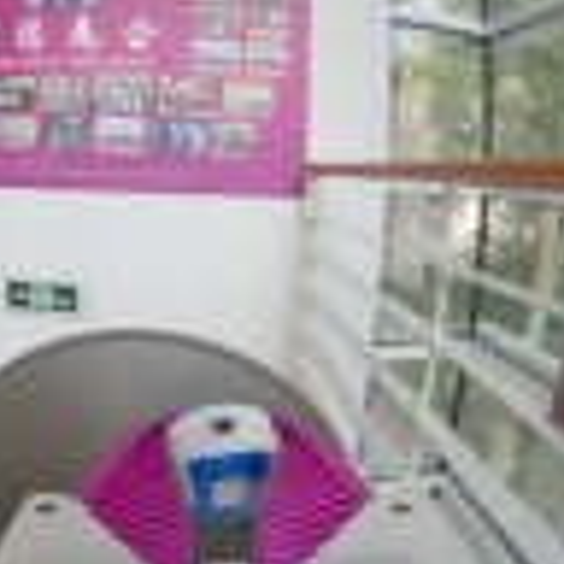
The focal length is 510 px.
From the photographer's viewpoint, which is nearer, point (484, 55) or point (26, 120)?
point (26, 120)

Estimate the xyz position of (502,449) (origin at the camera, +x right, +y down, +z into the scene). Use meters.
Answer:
(1.084, 0.838, 2.253)

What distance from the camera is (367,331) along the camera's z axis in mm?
2393

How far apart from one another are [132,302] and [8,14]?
4.663ft

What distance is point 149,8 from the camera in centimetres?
192.5

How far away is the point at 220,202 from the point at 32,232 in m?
0.843

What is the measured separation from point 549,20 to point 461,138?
0.769m

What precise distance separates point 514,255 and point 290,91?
1296mm

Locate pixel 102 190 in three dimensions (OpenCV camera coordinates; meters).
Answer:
(-0.758, -0.379, 2.069)

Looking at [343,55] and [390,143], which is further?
[390,143]

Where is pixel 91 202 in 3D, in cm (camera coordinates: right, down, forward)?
(-81.2, -32.9, 207.2)

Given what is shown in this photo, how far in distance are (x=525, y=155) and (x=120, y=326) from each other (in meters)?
2.001

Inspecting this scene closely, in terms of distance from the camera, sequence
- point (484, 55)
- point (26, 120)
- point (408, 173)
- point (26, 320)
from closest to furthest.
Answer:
point (408, 173) < point (26, 120) < point (26, 320) < point (484, 55)

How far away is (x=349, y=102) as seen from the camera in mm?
2184

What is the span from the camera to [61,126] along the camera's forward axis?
6.470 ft

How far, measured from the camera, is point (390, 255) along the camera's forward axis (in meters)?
2.412

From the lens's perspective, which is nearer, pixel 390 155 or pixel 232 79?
pixel 232 79

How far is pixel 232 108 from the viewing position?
2087 mm

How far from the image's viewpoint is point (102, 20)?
1898 millimetres

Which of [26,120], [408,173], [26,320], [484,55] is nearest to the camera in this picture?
[408,173]

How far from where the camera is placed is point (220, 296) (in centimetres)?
225.8

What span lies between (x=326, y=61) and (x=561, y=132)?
1.086 meters

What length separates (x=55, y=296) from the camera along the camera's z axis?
2.131 m
